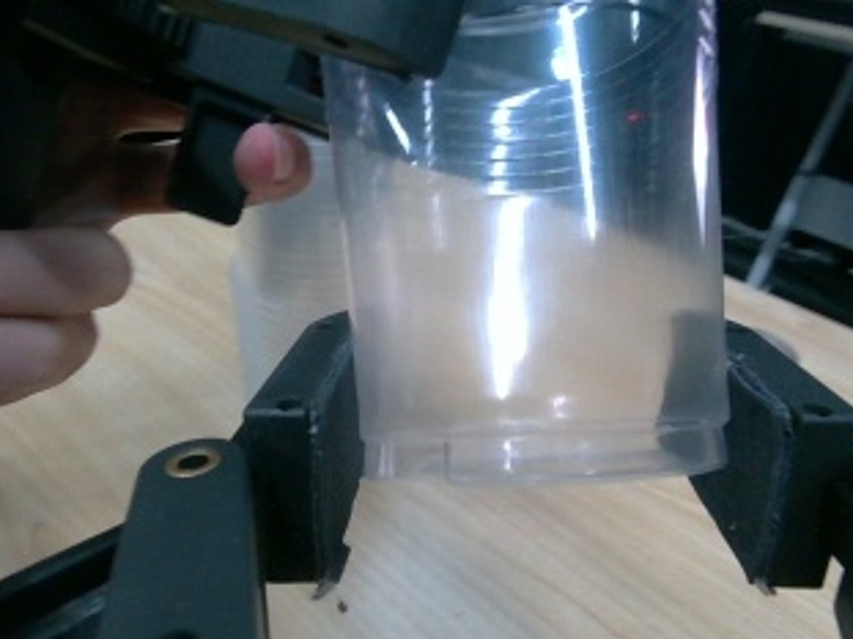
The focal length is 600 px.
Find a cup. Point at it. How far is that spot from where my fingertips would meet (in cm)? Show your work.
Where the fingertips would meet: pixel (509, 363), depth ~ 11.2 cm
Cup: pixel (525, 168), depth ~ 6.9 cm
Ahead = object depth - fingertip depth = 6.9 - 11.2 = -4.3 cm
Right of the fingertips ~ -0.2 cm
Down from the fingertips ~ -2.5 cm
Distance = sqrt(ahead**2 + right**2 + down**2) = sqrt((-4.3)**2 + (-0.2)**2 + (-2.5)**2) = 5.0 cm
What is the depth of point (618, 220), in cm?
7.0
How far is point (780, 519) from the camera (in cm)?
7.3
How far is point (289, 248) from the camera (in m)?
0.224
